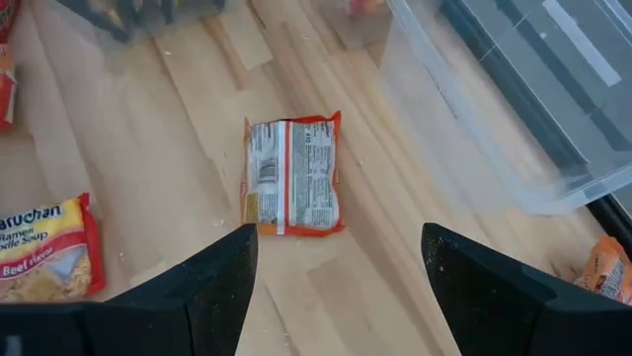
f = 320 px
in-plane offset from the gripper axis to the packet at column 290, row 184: left by 36 mm; down by 75 mm
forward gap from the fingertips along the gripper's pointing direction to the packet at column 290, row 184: 235 mm
